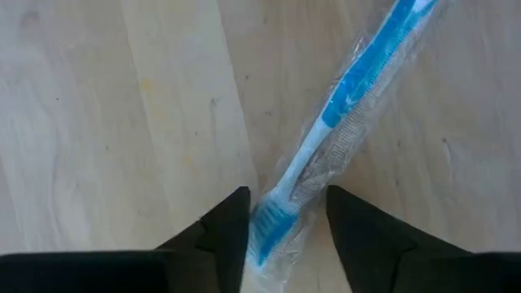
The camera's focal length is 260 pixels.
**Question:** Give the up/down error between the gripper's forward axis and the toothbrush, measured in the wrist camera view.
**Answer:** Down 5 millimeters

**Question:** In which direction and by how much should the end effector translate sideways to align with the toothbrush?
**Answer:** Left 5 millimeters

